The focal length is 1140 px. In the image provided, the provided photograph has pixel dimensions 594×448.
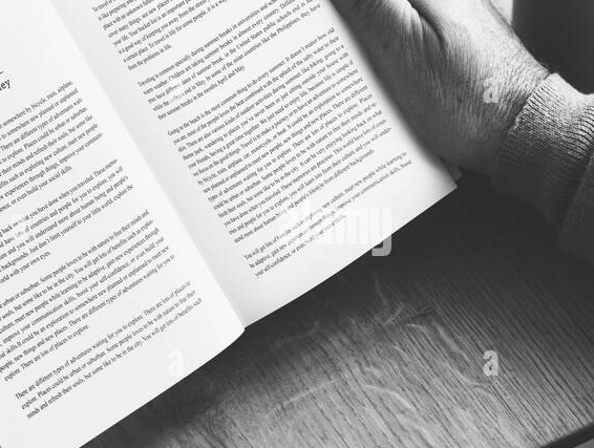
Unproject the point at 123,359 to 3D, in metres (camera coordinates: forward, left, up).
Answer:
(0.72, 0.11, -0.09)

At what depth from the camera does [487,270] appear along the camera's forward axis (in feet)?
2.61

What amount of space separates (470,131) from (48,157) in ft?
0.94

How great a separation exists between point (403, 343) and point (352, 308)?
0.04m

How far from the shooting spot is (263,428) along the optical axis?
73 centimetres

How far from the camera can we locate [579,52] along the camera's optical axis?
0.83 meters

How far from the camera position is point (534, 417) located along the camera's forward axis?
2.41 feet

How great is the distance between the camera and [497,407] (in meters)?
0.74

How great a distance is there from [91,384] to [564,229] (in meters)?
0.33

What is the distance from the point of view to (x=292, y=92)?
31.3 inches

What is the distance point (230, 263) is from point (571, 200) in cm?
23

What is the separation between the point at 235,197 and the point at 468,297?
0.57 feet

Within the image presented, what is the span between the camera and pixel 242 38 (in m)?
0.79

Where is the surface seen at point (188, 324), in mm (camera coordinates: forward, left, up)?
(736, 70, -65)

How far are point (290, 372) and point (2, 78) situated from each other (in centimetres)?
27

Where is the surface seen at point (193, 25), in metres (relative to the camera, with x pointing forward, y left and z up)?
(0.79, 0.07, 0.13)

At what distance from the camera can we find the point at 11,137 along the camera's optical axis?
74 cm

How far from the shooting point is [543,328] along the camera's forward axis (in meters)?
0.77
